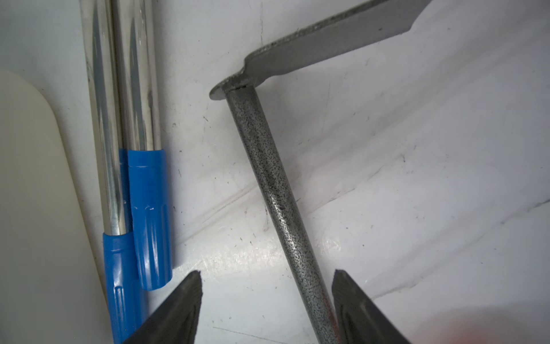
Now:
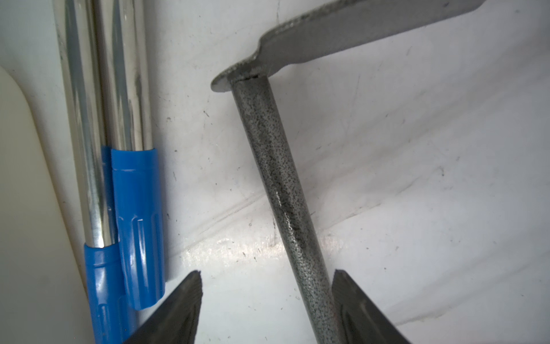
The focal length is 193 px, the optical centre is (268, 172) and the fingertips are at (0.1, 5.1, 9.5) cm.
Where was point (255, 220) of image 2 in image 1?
[250, 208]
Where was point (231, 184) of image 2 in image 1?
[228, 178]
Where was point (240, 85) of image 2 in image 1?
[232, 93]
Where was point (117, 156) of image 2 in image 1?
[133, 155]
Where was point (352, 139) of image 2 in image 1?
[328, 135]
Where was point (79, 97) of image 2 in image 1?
[102, 110]
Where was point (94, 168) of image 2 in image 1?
[113, 167]
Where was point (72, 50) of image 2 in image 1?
[97, 73]
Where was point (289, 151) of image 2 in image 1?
[274, 144]
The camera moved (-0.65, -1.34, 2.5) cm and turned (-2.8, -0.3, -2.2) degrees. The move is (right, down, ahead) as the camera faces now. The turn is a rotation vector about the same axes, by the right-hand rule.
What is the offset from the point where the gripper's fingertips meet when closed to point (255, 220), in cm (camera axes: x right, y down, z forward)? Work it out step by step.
In image 1: (250, 208)
Lens distortion: small
Without the rotation = (250, 208) rotated by (2.8, 0.3, 2.2) degrees = (250, 198)
Shift in y = 198 - 220 = -22 px
Pixels from centre = 198 - 172 = 26 px
Depth = (focal length × move down - pixels from centre × move ahead) / shift = (193 × (-1.34) - 26 × 2.5) / (-22) = (-258.62 - 65) / (-22) = -323.62 / (-22) = 14.7 cm
Right of the camera ≈ -0.9 cm
Down from the camera ≈ 3.4 cm
From the fingertips = (right, down, depth) - fingertips = (-0.9, 3.4, 14.7) - (0.1, 5.1, 9.5) = (-1.0, -1.7, 5.2) cm
Between the fingers? no
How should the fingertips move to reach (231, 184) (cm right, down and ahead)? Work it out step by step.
In image 1: (228, 178)
Lens distortion: small
Without the rotation = (228, 178) rotated by (2.8, 0.3, 2.2) degrees = (229, 167)
Shift in y = 167 - 184 = -17 px
Pixels from centre = 167 - 172 = -5 px
Depth = (focal length × move down - pixels from centre × move ahead) / shift = (193 × (-1.34) - (-5) × 2.5) / (-17) = (-258.62 - (-12.5)) / (-17) = -246.12 / (-17) = 14.5 cm
Right of the camera = (x - centre x) × depth / focal length = (231 - 268) × 14.5 / 193 = -2.8 cm
Down from the camera = (y - centre y) × depth / focal length = (184 - 172) × 14.5 / 193 = 0.9 cm
From the fingertips = (right, down, depth) - fingertips = (-2.8, 0.9, 14.5) - (0.1, 5.1, 9.5) = (-2.9, -4.2, 5.0) cm
Between the fingers? no
